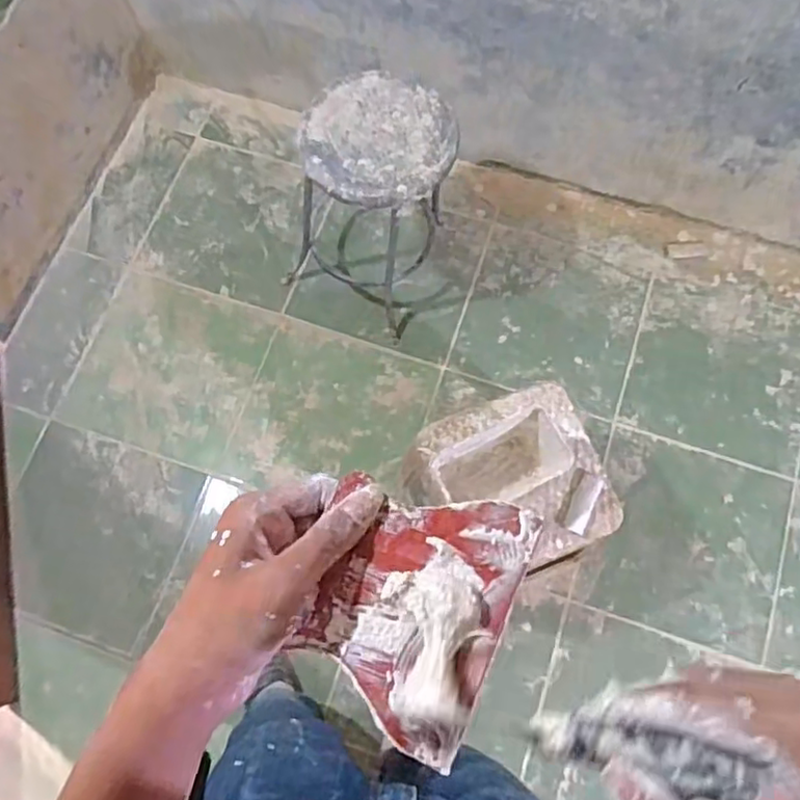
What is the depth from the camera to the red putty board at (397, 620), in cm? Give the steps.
Edge pixels: (503, 502), (408, 757)
Real size across the view ≈ 13.0 cm
Size in pixels = √((503 - 408)² + (757 - 502)²) = 272 px
Focal length ≈ 670 px
Distance from the camera = focal length × real size / size in pixels = 670 × 13.0 / 272 = 32.0 cm
